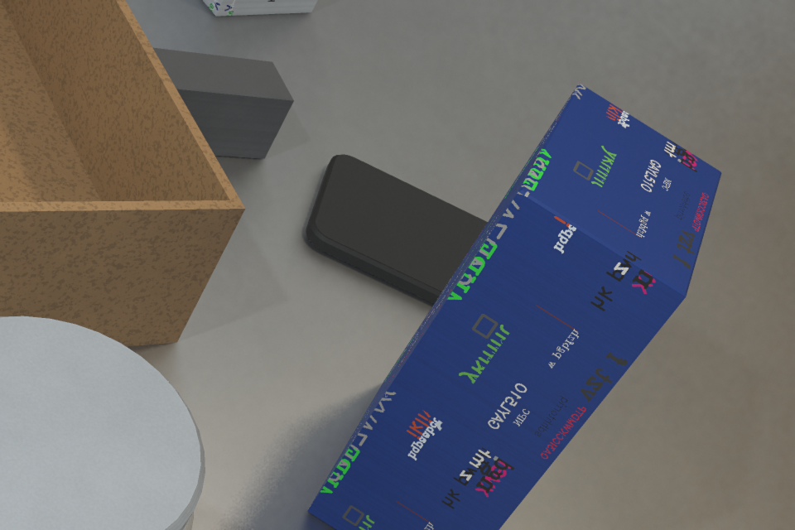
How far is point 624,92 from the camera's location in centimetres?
91.8

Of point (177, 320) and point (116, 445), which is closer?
point (116, 445)

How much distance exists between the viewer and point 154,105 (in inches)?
22.06

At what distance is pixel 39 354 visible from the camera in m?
0.361

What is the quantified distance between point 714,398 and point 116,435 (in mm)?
422

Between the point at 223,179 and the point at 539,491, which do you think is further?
the point at 539,491

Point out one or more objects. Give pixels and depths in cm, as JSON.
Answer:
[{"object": "box", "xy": [529, 328], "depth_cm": 45.4}]

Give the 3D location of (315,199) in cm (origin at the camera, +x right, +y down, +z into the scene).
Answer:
(-3.9, -3.1, 67.2)

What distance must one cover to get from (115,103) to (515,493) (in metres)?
0.239

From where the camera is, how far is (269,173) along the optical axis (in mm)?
674

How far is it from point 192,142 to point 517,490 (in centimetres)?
18.3

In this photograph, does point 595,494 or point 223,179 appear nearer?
point 223,179

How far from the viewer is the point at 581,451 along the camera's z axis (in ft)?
2.057

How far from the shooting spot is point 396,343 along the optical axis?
2.047 feet

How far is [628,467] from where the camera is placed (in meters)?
0.634

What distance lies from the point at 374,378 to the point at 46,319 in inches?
9.68

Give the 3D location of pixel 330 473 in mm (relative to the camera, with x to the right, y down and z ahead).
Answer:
(-26, 81, 541)

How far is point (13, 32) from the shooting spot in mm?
659
